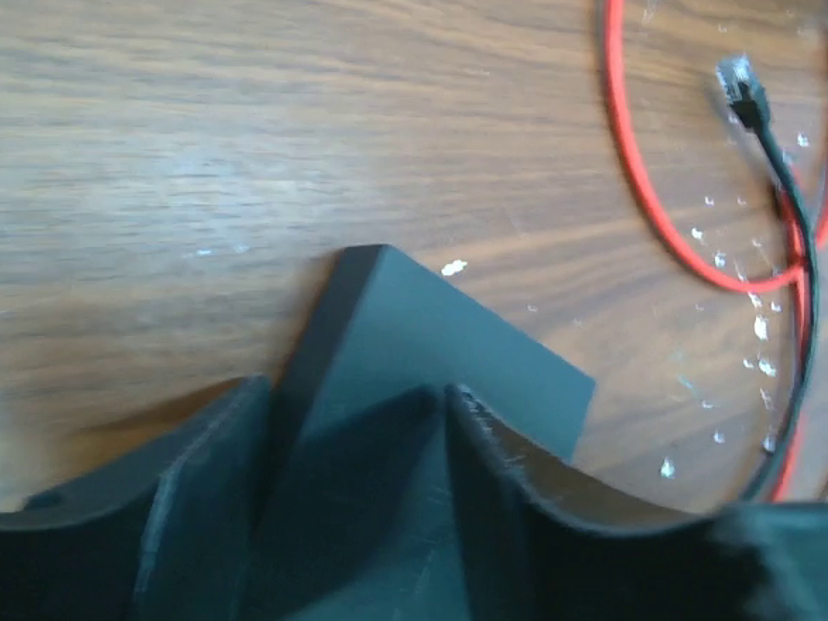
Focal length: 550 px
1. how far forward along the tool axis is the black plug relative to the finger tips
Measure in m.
Something like 0.172 m.
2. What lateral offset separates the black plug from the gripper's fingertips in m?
Probably 0.186 m to the right.
